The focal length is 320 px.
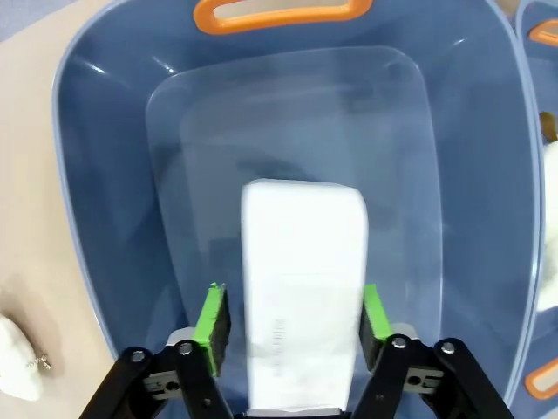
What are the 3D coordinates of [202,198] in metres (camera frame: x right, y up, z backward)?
(-0.047, 0.010, -0.193)

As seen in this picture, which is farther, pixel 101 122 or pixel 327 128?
pixel 327 128

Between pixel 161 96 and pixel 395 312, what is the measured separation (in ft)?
0.71

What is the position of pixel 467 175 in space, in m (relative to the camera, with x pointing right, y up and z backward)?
(0.110, 0.023, -0.161)

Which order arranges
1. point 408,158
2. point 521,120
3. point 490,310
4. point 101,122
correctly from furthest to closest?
point 408,158, point 490,310, point 101,122, point 521,120

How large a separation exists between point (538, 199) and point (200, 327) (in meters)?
0.16

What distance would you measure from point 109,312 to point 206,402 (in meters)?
0.07

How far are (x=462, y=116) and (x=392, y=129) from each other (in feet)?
0.15

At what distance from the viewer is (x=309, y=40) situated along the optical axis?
0.541 feet

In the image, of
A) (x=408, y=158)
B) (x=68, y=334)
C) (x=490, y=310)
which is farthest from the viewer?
(x=68, y=334)

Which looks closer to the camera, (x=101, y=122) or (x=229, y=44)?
(x=101, y=122)

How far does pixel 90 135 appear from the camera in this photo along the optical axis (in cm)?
11.9

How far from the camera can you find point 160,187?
0.19 m

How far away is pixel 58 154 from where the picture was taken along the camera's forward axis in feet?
0.33

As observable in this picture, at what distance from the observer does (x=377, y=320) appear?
0.12 m

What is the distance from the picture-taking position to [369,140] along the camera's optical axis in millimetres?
189

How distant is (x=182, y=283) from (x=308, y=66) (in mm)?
161

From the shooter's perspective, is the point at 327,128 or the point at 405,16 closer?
the point at 405,16

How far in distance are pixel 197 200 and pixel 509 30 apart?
197 mm

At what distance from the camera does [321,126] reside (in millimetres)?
187

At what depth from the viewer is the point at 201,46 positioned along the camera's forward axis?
0.15 m

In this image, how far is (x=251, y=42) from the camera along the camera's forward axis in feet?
0.52

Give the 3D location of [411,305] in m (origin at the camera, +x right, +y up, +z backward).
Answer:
(0.097, -0.066, -0.209)
